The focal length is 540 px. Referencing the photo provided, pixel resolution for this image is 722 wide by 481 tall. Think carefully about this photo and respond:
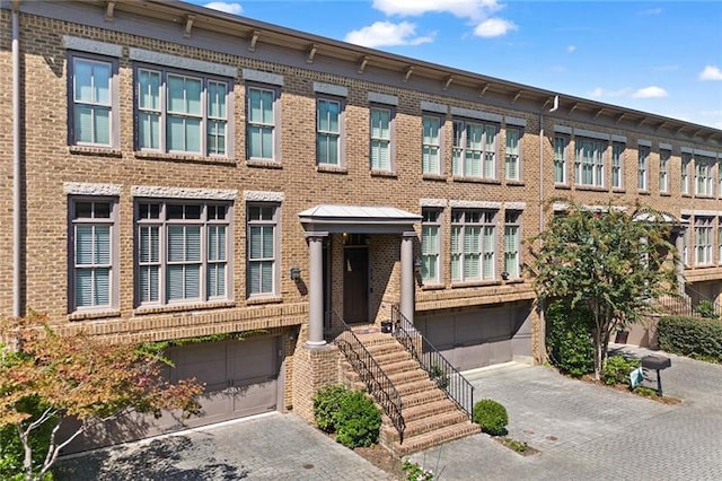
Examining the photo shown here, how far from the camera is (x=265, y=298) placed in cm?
1292

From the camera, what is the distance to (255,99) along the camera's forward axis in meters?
12.8

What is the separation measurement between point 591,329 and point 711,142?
14.2 m

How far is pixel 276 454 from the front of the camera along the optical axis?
1092 centimetres

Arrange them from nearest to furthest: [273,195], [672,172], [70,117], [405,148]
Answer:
1. [70,117]
2. [273,195]
3. [405,148]
4. [672,172]

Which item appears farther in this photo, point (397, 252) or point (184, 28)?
point (397, 252)

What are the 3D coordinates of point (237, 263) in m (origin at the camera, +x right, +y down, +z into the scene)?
(-2.85, 0.53, 12.52)

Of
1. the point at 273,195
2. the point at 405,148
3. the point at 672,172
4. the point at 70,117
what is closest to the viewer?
the point at 70,117

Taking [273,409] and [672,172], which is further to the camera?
[672,172]

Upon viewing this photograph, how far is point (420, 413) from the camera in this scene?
11.9 meters

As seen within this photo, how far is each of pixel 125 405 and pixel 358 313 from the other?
25.9 feet

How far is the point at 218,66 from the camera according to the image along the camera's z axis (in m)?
12.1

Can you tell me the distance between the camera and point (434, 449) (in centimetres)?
1123

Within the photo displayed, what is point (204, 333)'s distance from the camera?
1196cm

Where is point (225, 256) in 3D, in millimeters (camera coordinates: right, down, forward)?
(-3133, 377, 12516)

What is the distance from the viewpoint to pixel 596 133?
66.3 feet

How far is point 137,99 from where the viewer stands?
1123cm

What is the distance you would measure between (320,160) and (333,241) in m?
2.16

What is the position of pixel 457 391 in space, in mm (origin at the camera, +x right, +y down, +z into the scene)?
(2615, 4083, 14719)

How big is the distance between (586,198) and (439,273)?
7406 mm

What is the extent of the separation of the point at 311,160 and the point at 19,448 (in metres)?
8.37

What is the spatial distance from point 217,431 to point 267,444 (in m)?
1.42
